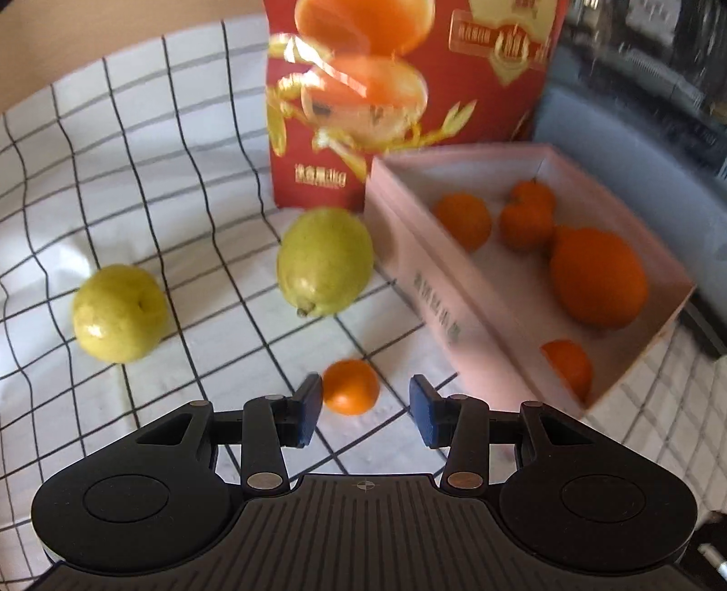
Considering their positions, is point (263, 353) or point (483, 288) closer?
point (483, 288)

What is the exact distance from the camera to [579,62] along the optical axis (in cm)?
26.2

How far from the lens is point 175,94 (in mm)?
196

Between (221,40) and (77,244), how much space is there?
180 mm

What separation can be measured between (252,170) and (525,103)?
23.8cm

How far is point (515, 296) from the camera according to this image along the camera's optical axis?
23.2 centimetres

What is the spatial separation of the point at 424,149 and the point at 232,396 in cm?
20.7

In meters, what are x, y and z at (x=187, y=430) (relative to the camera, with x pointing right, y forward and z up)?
(-0.044, 0.073, -0.033)

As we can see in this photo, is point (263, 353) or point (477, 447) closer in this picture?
point (477, 447)

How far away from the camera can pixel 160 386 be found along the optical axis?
17.3cm

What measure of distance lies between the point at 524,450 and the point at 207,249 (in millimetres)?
242

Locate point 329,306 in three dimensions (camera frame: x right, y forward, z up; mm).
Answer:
(-19, 190, -4)

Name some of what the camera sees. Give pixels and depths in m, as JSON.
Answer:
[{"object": "red printed carton", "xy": [409, 100], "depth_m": 0.201}, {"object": "pink box", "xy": [436, 313], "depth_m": 0.194}, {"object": "small orange", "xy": [351, 386], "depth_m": 0.162}]

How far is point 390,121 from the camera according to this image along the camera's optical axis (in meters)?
0.211

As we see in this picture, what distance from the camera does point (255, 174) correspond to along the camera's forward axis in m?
0.253

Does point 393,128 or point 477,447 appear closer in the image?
point 477,447

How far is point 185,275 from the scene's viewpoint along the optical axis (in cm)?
22.4

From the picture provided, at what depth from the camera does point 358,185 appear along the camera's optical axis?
0.821ft
